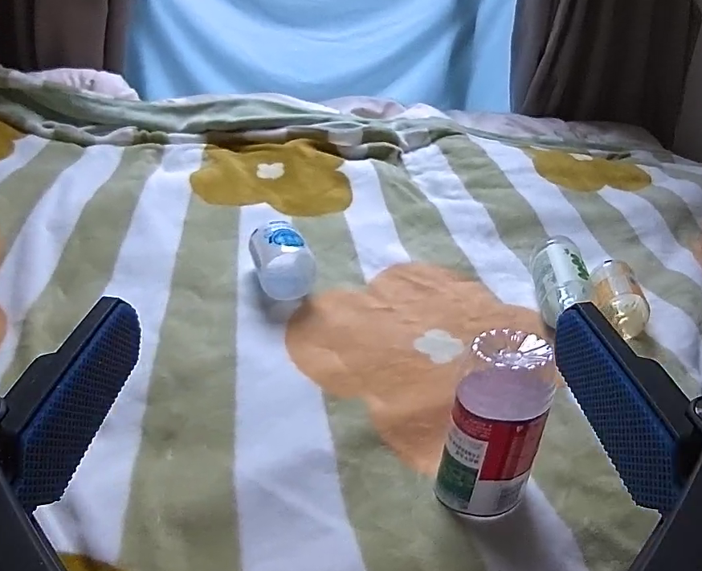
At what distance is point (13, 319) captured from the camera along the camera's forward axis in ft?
1.257

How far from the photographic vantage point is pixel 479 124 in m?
0.963

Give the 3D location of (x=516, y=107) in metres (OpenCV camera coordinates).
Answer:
(0.461, -0.473, 1.238)

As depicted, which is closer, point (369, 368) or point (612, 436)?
point (612, 436)

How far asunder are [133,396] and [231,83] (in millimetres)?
1008

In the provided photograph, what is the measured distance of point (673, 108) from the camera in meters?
1.162

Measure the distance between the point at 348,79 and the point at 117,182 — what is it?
0.789m

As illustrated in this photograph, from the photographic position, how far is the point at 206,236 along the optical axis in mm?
567

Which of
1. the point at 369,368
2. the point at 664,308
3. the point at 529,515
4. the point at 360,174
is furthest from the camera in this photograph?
the point at 360,174

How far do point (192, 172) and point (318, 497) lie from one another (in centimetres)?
53.1

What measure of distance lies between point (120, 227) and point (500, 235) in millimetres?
489

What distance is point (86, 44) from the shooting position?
2.943 ft

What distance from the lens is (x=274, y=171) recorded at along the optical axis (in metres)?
0.718

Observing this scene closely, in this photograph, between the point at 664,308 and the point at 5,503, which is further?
the point at 664,308

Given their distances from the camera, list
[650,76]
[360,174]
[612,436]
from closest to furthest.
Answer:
[612,436], [360,174], [650,76]

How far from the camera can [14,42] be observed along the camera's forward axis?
871 millimetres

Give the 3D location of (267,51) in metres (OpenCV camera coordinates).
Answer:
(-0.215, -0.579, 1.129)

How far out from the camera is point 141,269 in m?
0.493

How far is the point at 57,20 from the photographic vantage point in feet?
2.757

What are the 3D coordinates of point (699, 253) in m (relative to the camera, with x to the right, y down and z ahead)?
(0.511, -0.017, 0.596)

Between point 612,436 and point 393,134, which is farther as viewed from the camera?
point 393,134

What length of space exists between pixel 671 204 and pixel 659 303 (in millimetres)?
262

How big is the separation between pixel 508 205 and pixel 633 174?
0.275 metres
